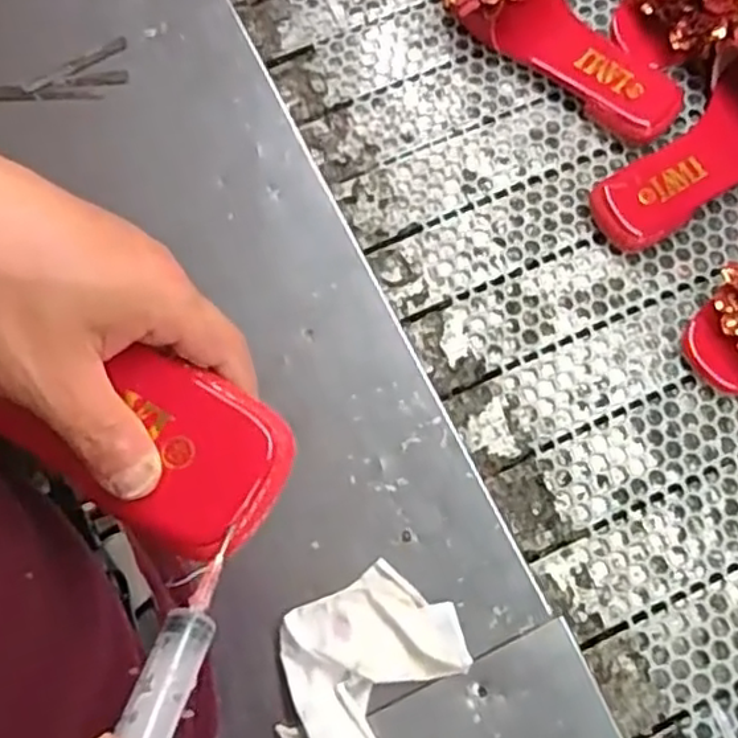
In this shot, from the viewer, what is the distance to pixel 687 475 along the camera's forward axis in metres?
0.547

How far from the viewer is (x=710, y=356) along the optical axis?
555 millimetres

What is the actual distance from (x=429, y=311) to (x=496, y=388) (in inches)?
3.16

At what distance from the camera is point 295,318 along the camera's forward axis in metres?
0.567

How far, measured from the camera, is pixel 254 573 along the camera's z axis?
530 millimetres

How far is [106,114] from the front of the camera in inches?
24.72

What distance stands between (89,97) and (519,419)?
1.394 feet

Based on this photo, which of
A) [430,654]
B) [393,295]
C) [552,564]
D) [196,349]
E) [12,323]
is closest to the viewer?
[12,323]

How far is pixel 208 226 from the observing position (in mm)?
590

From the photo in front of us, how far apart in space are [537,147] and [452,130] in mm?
72

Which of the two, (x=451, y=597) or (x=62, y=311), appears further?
(x=451, y=597)

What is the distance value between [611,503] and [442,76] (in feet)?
1.249

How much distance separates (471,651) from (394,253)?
0.981 feet

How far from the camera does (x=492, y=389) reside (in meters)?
0.577

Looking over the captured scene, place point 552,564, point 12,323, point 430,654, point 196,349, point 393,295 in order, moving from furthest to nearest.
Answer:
point 393,295, point 552,564, point 430,654, point 196,349, point 12,323

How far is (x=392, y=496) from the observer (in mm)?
533

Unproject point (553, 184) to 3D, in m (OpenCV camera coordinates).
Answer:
(0.151, -0.151, 0.618)

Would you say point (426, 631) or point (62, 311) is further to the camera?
point (426, 631)

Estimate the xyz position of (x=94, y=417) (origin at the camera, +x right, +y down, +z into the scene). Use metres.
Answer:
(-0.094, 0.016, 0.276)

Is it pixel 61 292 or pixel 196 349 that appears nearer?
pixel 61 292

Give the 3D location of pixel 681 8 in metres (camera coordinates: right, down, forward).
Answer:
(0.251, -0.290, 0.597)

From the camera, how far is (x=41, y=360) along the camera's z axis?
264mm

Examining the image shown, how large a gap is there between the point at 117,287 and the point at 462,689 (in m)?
0.354
